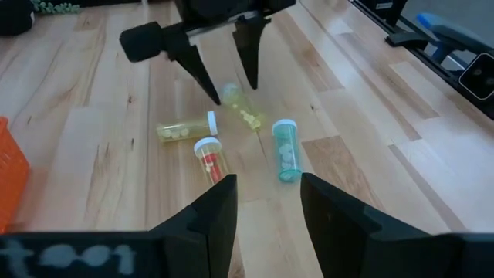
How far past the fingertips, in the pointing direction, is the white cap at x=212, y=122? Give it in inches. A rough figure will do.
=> 6
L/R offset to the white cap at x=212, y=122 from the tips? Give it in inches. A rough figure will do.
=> left by 2
